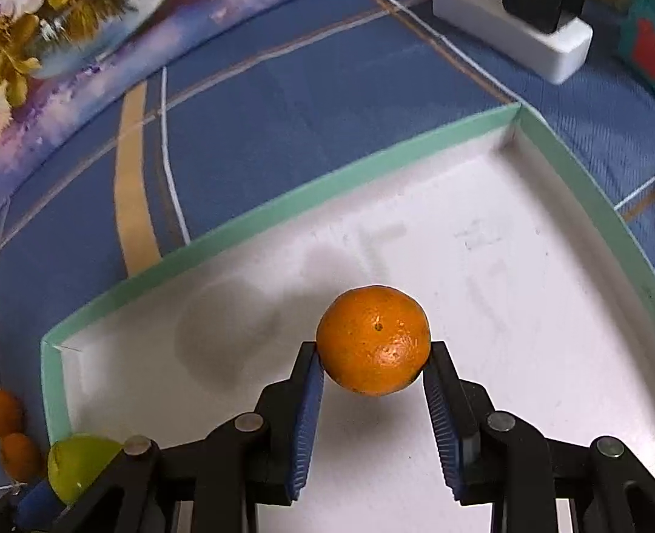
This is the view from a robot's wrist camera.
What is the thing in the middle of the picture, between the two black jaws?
It is a small orange citrus fruit, like a mandarin.
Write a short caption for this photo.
A robot gripper lines up with a piece of fruit above a white surface.
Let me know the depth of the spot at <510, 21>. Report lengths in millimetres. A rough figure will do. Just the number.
171
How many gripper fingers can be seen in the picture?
Two
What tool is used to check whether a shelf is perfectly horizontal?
A spirit level
